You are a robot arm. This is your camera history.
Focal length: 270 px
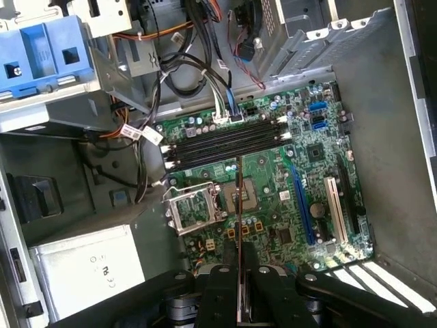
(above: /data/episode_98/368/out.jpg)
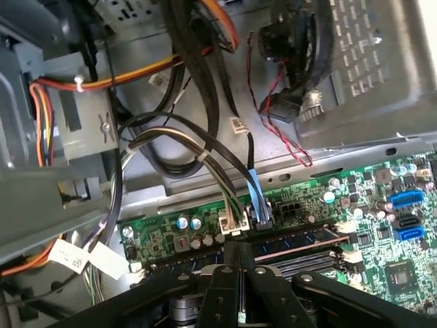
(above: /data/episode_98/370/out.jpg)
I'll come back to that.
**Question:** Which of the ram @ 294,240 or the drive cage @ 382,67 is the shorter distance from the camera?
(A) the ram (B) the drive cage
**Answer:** B

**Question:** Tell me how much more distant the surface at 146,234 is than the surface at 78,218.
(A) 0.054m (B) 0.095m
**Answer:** A

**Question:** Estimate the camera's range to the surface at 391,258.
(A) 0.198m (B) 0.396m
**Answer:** A

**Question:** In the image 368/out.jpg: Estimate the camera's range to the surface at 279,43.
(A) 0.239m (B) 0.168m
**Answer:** A

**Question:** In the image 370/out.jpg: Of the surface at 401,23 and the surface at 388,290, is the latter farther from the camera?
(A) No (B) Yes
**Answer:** B

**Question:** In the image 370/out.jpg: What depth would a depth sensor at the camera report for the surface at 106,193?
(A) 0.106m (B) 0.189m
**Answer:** B

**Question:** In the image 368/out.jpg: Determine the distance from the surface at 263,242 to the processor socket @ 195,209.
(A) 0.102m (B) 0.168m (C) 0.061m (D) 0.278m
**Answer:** A

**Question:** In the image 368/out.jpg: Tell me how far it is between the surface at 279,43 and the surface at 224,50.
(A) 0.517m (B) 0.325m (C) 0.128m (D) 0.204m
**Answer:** C

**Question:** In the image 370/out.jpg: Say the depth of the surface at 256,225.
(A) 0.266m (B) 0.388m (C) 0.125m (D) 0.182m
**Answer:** D

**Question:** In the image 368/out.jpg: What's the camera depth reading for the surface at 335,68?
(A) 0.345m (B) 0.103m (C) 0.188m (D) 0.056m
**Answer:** A

